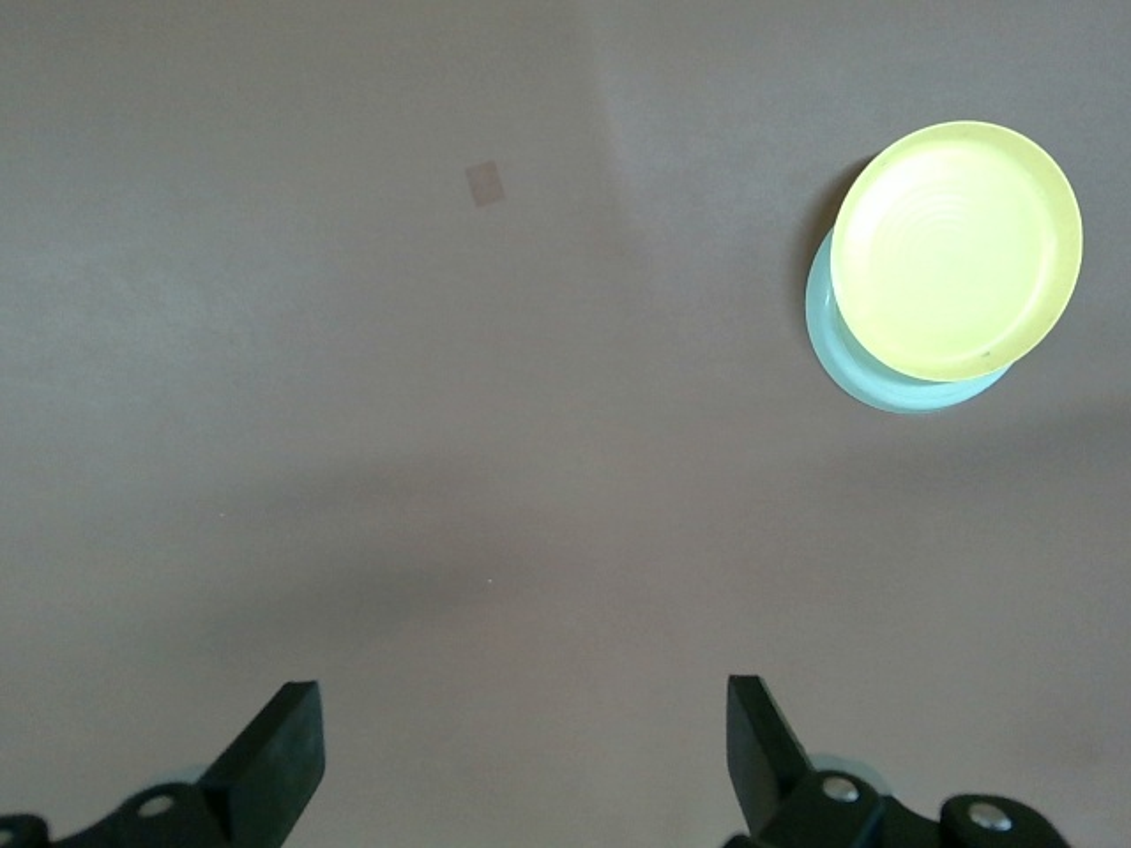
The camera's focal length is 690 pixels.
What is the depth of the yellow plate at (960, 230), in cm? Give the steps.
Physical size ≈ 17.5 cm
Edges: (956, 122), (956, 380)
Size in the image = 380 − 122 = 258 px
Distance from the camera = focal length × physical size / size in the image = 690 × 17.5 / 258 = 46.8 cm
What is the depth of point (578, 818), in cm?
61.0
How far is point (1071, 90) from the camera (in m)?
0.506
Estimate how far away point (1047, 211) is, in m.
0.476
